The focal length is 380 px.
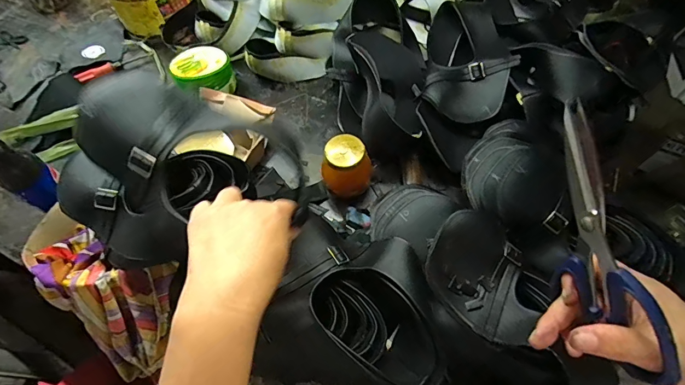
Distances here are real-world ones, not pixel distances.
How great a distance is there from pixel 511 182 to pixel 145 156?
414mm

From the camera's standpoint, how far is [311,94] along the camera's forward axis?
2.289 ft

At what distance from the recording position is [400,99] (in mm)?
633

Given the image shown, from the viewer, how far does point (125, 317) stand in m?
0.44

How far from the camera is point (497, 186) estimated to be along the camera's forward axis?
494 millimetres

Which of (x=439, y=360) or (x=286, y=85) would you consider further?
(x=286, y=85)

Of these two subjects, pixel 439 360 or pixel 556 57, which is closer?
pixel 439 360

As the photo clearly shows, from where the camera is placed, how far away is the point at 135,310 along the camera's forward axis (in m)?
0.43

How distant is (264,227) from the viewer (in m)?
0.28

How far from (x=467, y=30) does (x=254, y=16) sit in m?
0.41

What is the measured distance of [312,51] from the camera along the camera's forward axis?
2.406 feet

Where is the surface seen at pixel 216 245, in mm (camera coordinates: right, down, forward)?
(-88, 37, 266)

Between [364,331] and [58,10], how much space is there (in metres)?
0.97

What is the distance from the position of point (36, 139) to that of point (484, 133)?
73.7 cm

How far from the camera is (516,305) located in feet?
1.32

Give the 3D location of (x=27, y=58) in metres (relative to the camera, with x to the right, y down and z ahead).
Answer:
(-0.635, -0.270, 0.770)

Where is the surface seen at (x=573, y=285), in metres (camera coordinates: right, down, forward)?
(0.171, 0.069, 0.282)

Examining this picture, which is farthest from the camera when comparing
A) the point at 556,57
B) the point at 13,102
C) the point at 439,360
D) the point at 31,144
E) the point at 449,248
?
the point at 13,102

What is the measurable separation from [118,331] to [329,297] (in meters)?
0.25

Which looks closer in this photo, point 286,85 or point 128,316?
point 128,316

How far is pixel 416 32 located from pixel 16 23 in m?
0.86

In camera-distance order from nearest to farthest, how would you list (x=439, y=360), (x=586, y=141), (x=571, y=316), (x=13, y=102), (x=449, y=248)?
(x=586, y=141) < (x=571, y=316) < (x=439, y=360) < (x=449, y=248) < (x=13, y=102)

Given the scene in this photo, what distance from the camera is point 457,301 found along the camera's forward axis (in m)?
0.41
